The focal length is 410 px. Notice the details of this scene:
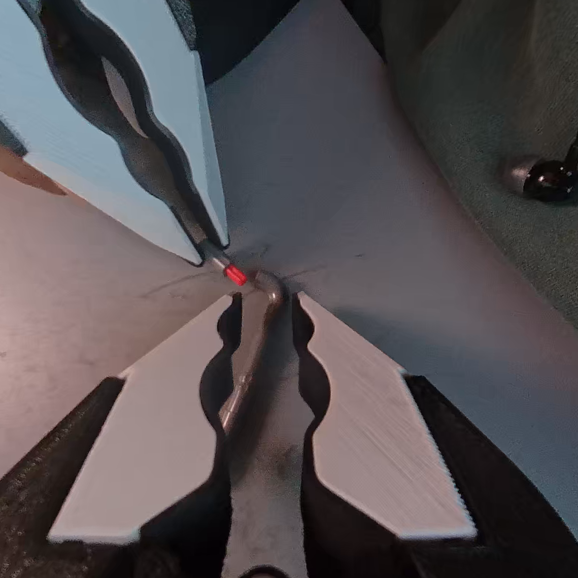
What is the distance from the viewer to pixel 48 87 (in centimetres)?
12.2

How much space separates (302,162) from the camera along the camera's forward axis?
0.19 m

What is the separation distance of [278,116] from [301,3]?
2.42 inches

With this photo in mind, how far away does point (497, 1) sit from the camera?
0.14 meters

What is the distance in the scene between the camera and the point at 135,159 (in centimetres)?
19.4

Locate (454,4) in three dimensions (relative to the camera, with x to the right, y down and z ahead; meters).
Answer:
(0.059, -0.101, 0.165)

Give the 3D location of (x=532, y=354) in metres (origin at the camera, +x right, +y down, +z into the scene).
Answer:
(0.090, 0.025, 0.153)

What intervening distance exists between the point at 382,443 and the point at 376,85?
0.555 ft

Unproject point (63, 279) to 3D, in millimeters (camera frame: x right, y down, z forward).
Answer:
(-97, -3, 174)

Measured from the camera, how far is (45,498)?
0.06 m

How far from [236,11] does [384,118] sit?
0.08 metres

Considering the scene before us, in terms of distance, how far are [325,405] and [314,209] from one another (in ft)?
0.33

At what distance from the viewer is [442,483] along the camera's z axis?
6.9 cm

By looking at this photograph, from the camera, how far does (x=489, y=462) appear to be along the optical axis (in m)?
0.07

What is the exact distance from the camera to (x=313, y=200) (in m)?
0.18

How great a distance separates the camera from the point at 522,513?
0.06 metres
